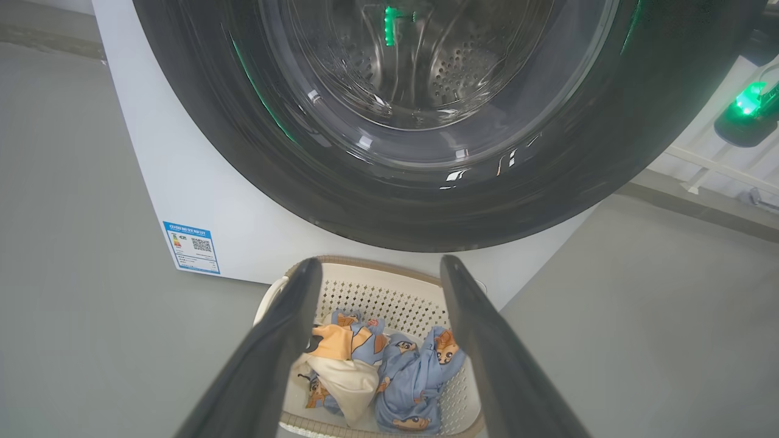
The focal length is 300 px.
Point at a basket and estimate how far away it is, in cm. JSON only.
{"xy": [396, 294], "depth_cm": 48.2}
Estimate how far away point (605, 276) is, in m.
0.782
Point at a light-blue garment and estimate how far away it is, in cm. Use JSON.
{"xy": [406, 400], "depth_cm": 37.9}
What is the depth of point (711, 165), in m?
1.096
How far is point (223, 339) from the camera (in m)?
0.439
